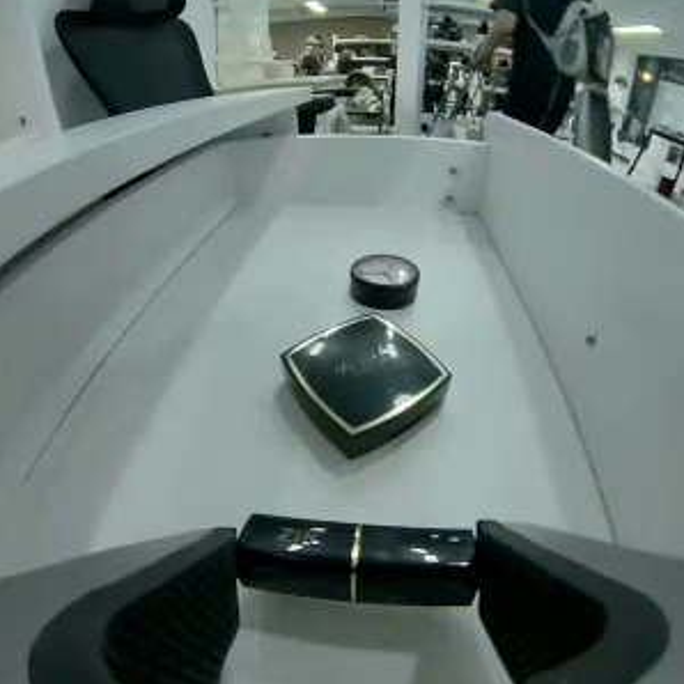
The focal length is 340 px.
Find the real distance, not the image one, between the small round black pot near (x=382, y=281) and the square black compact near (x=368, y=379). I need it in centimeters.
approx. 9.3 centimeters
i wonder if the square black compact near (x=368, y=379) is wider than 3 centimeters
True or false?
true
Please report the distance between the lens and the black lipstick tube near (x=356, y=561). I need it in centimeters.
approx. 9.7 centimeters
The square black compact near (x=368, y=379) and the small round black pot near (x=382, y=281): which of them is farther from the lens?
the small round black pot
